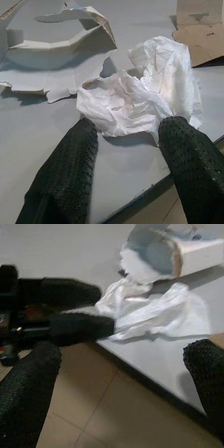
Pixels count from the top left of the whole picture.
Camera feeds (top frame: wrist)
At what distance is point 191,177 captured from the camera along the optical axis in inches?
2.67

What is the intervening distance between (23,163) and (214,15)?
0.814ft

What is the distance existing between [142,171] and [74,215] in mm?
42

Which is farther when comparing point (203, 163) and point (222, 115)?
point (222, 115)

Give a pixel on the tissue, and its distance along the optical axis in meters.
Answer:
[145, 93], 0.102 meters

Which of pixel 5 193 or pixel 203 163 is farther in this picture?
pixel 5 193

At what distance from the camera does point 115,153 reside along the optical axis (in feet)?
0.33

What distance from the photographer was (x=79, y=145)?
0.257ft

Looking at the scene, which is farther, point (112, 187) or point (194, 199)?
point (112, 187)

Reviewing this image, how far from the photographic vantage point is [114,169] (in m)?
0.09

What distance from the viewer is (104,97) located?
118 millimetres

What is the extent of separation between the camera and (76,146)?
7.7 cm

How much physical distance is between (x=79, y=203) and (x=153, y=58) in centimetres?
9.9

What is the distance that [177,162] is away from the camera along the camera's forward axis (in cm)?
7.9

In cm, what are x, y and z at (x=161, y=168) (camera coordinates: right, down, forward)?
(2.4, 2.8, 9.3)

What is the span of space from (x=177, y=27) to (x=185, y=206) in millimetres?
206

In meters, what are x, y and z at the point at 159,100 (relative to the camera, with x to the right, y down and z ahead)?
(0.025, -0.006, 0.101)

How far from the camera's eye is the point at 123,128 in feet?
0.33
